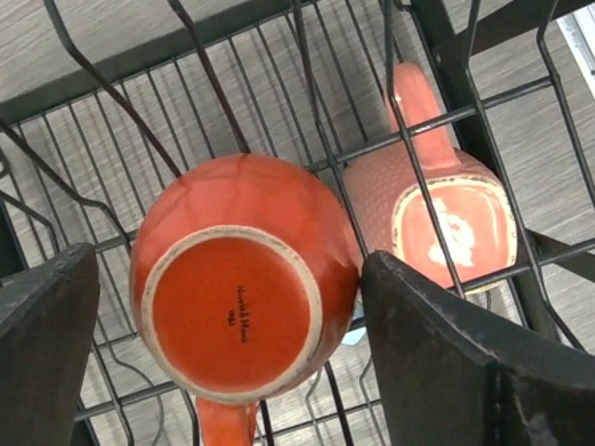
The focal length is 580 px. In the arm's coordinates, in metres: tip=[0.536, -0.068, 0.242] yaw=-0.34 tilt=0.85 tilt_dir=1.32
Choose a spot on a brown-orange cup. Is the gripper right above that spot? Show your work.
Brown-orange cup: pixel (244, 248)
Going straight down, the gripper lands at: (227, 259)
Error right in the picture ≈ 0.007 m
Error up in the picture ≈ 0.007 m
Picture right, in the arm's axes = (cos(yaw), sin(yaw)) = (cos(-0.34), sin(-0.34)) = (0.943, -0.333)
Picture up, in the arm's axes = (-sin(yaw), cos(yaw)) = (0.333, 0.943)
Move = error right × picture right + error up × picture up = 0.007 × (0.943, -0.333) + 0.007 × (0.333, 0.943) = (0.009, 0.004) m
New position = tip + move = (0.536, -0.068) + (0.009, 0.004) = (0.545, -0.064) m
Distance to move = √(0.009² + 0.004²) = 0.010 m
Lined up (within 0.02 m)? 0.010 < 0.02, so yes
